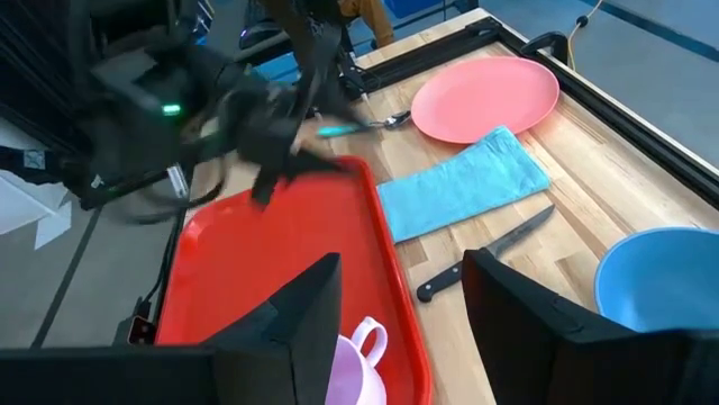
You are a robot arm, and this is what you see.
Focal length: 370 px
If the end effector should aim straight at the blue round bowl at (657,271), what in-plane move is needed?
A. right by 27.5 cm, up by 13.0 cm
B. left by 27.5 cm, up by 13.0 cm
C. right by 27.5 cm, down by 13.0 cm
D. left by 27.5 cm, down by 13.0 cm
C. right by 27.5 cm, down by 13.0 cm
Advance the TCP 40 cm along its approach direction: would it remain short of the blue round bowl at (657,271)?
A. No
B. Yes
A. No
